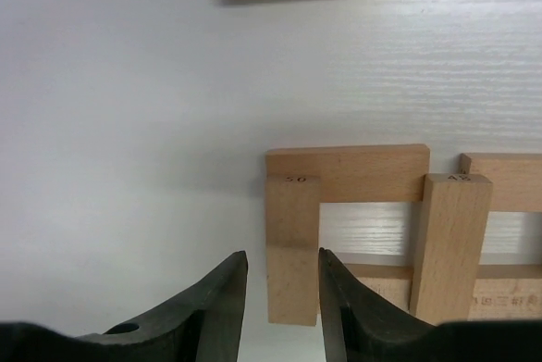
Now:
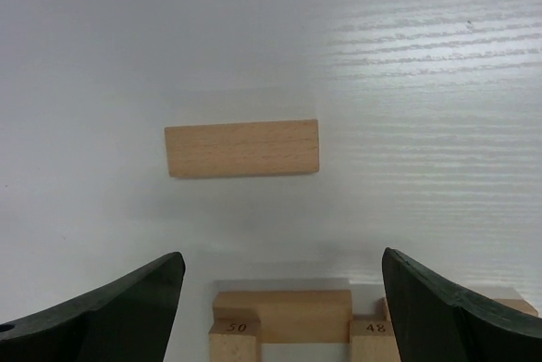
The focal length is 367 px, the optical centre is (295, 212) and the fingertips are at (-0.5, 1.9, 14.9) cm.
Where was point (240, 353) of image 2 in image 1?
[300, 206]
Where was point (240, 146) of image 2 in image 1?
out of view
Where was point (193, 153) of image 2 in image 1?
out of view
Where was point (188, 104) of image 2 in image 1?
out of view
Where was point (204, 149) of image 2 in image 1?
out of view
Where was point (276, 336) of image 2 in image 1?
[337, 194]
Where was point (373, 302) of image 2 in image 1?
[449, 158]
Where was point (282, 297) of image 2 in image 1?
[346, 149]
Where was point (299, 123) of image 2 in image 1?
out of view
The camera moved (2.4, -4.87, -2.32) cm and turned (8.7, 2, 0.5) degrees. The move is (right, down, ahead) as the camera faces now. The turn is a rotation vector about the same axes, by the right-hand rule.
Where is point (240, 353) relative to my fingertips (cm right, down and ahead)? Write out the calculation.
Match in image 1: (300, 206)
Lens distortion: small
Without the rotation = (300, 206) rotated by (-8.7, -2, -0.5) degrees = (287, 262)
Parallax in y = 262 - 353 = -91 px
Pixels from centre = 262 - 212 = 50 px
Depth = (focal length * move down - pixels from centre * move ahead) / parallax = (367 * (-4.87) - 50 * (-2.32)) / (-91) = (-1787.29 - (-116)) / (-91) = -1671.29 / (-91) = 18.4 cm
Right of the camera = (x - centre x) * depth / focal length = (240 - 295) * 18.4 / 367 = -2.8 cm
Down from the camera = (y - centre y) * depth / focal length = (353 - 212) * 18.4 / 367 = 7.1 cm
From the fingertips = (right, down, depth) - fingertips = (-2.8, 7.1, 18.4) - (-0.5, 1.9, 14.9) = (-2.3, 5.2, 3.5) cm
Would the fingertips close on that exact spot? no
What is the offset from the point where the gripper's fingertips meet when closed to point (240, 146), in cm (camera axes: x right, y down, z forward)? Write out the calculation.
Match in image 1: out of view, so can't triangulate
Estimated depth: about 17.5 cm
Right of the camera = (x - centre x) * depth / focal length = (240 - 295) * 17.5 / 367 = -2.6 cm
Down from the camera = (y - centre y) * depth / focal length = (146 - 212) * 17.5 / 367 = -3.1 cm
From the fingertips = (right, down, depth) - fingertips = (-2.6, -3.1, 17.5) - (-0.5, 1.9, 14.9) = (-2.1, -5.0, 2.6) cm
Would the fingertips close on that exact spot? no
